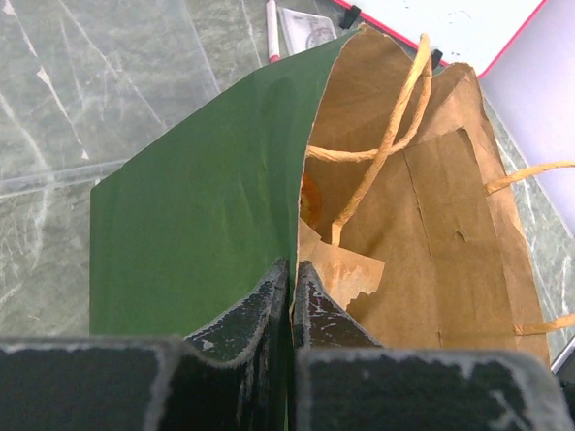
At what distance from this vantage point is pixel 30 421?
0.104 feet

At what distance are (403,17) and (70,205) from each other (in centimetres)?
48.6

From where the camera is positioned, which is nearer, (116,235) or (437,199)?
(437,199)

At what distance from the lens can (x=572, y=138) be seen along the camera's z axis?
2.106 ft

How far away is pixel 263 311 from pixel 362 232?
0.189 meters

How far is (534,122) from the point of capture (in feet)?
2.230

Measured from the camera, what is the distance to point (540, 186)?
65.6 cm

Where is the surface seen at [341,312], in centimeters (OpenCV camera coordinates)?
(1.3, 2.2, 9.6)

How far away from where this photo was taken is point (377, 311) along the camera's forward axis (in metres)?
0.260

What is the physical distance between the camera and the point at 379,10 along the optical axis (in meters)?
0.562

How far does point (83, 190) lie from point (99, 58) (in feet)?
0.460

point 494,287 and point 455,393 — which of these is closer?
point 455,393

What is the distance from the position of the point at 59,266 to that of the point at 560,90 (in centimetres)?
71.8

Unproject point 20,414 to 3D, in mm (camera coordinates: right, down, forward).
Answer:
(-20, 15, 32)

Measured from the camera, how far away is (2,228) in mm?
337

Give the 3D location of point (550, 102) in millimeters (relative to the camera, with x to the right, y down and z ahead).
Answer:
(425, -184, 648)

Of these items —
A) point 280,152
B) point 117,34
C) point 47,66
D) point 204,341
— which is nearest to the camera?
point 204,341

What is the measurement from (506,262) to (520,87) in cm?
59.6

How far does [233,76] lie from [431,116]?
0.983 feet

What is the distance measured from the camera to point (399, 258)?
0.255m

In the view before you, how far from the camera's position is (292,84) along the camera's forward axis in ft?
0.517

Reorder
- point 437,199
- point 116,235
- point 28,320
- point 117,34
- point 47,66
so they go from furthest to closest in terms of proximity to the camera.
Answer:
1. point 117,34
2. point 47,66
3. point 28,320
4. point 116,235
5. point 437,199

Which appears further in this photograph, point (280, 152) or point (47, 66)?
point (47, 66)
